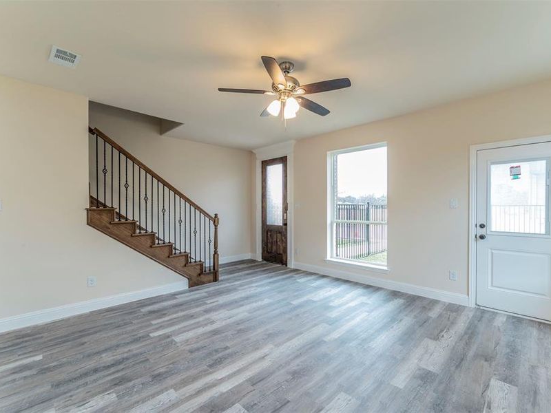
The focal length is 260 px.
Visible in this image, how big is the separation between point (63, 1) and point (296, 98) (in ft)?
6.07

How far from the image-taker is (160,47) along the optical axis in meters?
2.28

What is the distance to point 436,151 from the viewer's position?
11.5 feet

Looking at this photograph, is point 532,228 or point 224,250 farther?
point 224,250

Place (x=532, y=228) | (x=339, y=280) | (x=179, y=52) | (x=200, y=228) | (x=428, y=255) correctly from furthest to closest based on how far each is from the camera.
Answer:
(x=200, y=228) → (x=339, y=280) → (x=428, y=255) → (x=532, y=228) → (x=179, y=52)

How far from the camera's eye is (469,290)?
10.6ft

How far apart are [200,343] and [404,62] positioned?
3.32 m

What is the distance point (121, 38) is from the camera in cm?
217

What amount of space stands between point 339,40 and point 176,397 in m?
2.95

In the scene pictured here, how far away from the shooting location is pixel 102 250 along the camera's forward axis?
345 cm

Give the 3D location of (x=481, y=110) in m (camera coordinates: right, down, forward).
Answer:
(2.59, -1.20, 3.11)

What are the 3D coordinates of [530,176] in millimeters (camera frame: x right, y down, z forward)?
(2925, -342, 2820)

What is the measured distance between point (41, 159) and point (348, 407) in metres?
3.92

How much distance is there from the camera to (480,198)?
10.3 feet

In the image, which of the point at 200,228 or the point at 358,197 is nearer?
the point at 358,197

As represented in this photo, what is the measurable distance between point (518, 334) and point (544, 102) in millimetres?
2505

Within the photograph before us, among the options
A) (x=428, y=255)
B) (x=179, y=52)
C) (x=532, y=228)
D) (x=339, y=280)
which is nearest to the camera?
(x=179, y=52)

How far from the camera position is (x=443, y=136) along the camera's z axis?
3.42 metres

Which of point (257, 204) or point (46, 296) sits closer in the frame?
point (46, 296)

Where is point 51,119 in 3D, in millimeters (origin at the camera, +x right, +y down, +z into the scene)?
(-2618, -1020, 3133)

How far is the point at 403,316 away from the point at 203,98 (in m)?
3.61

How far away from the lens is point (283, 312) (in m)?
3.15

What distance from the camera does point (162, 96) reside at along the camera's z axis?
3.27 meters
